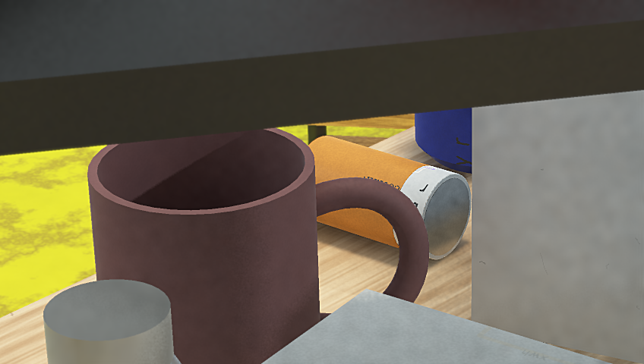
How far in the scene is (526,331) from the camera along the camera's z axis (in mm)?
672

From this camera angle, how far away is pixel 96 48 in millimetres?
331

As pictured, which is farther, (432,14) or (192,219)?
(192,219)

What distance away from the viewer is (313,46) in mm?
329

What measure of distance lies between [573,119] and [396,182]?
0.106 metres

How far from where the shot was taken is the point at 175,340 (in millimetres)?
600

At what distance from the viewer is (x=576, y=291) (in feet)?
2.154

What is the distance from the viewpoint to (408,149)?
81.9 cm

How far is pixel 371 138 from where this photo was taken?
206.2 cm

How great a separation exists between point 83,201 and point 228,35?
6.613ft

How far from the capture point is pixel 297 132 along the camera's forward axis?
2.499 metres

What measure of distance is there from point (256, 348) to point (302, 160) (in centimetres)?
6.2

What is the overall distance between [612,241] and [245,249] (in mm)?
130

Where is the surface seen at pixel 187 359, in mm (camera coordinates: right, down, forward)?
(-41, 55, 602)

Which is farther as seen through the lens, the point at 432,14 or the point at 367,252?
the point at 367,252

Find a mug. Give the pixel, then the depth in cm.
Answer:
[235, 252], 58.8 cm

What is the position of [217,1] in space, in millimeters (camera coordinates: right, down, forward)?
(-19, -32, 350)
